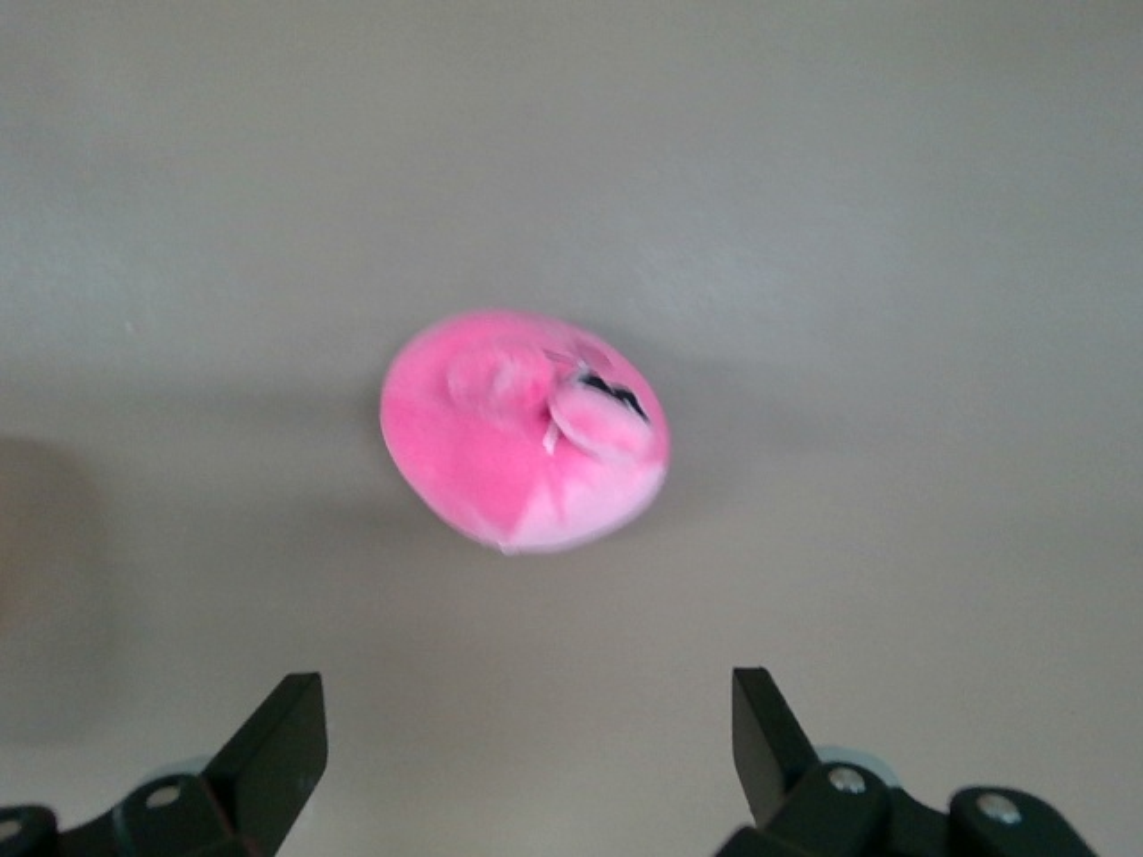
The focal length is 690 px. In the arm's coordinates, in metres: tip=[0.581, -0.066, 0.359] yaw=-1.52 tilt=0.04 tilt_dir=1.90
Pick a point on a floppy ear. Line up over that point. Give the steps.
Floppy ear: pixel (609, 427)
Spot straight below the gripper: (568, 484)
Offset right in the image ≈ 0.024 m
Offset up in the image ≈ 0.036 m
Image right, in the arm's axes = (cos(yaw), sin(yaw)) = (cos(-1.52), sin(-1.52)) = (0.051, -0.999)
Image up, in the arm's axes = (-sin(yaw), cos(yaw)) = (0.999, 0.051)
Move = offset right × image right + offset up × image up = 0.024 × (0.051, -0.999) + 0.036 × (0.999, 0.051) = (0.037, -0.022) m
New position = tip + move = (0.581, -0.066) + (0.037, -0.022) = (0.618, -0.088) m
Distance to move = √(0.037² + (-0.022)²) = 0.043 m
Lined up before moving (within 0.02 m)? 0.043 ≥ 0.02, so no
